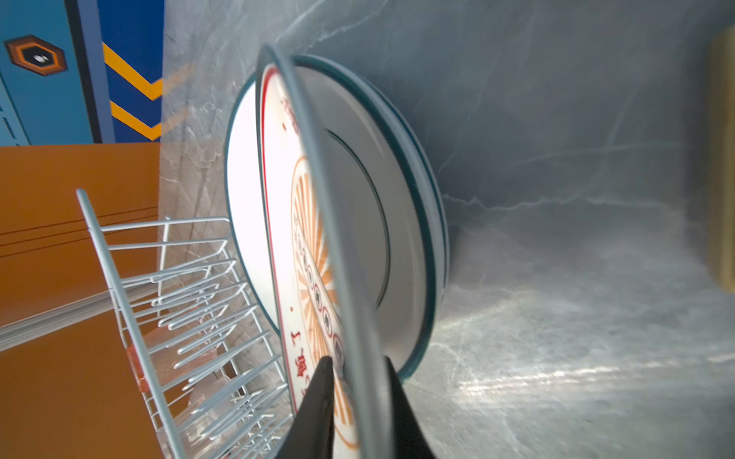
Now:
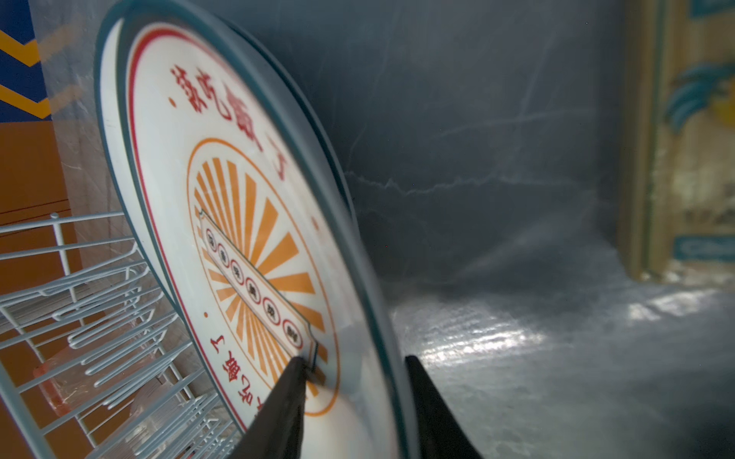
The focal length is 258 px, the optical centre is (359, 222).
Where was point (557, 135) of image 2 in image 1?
[643, 163]
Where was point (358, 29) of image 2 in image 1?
[456, 77]
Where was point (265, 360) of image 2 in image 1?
hidden
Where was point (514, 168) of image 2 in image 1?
[599, 190]
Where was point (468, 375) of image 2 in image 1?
[543, 384]
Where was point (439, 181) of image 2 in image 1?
[523, 200]
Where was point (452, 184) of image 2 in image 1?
[536, 203]
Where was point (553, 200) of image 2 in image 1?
[639, 219]
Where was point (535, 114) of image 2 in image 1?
[621, 146]
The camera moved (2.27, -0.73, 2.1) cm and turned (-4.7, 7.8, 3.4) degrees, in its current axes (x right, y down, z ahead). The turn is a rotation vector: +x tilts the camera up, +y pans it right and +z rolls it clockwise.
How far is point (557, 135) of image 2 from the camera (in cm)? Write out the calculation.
In image 1: (643, 163)
Lens distortion: small
Corrected for the turn = (643, 163) rotated by (4.7, -7.8, -3.4) degrees = (576, 135)
Shift in x = 576 − 557 = 19 px
Pixels from centre = 576 − 359 = 217 px
Depth = (focal length × move right − pixels from centre × move ahead) ÷ shift = (258 × 2.27 − 217 × 2.1) ÷ 19 = (585.66 − 455.7) ÷ 19 = 129.96 ÷ 19 = 6.8 cm
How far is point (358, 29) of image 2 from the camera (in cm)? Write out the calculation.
In image 1: (456, 77)
Lens distortion: small, but non-square pixels can throw off triangulation
Depth by eye ≈ 8.7 cm
